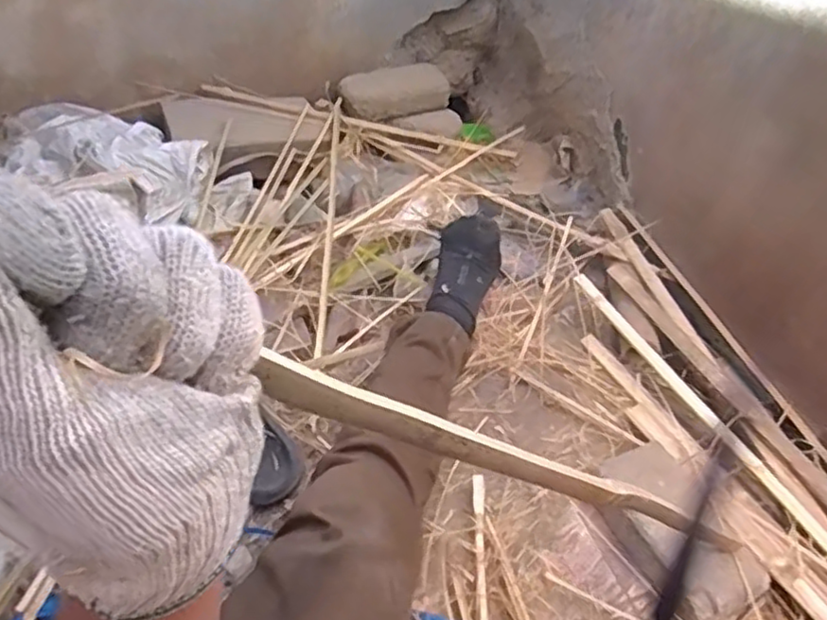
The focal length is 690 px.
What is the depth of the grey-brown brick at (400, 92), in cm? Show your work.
Opposite edges: (342, 103), (448, 82)
Actual span ≈ 20.9 cm
Span in the image = √((448 - 342)² + (103 - 82)²) = 108 px
Depth = focal length × actual span / span in the image = 690 × 20.9 / 108 = 133.5 cm
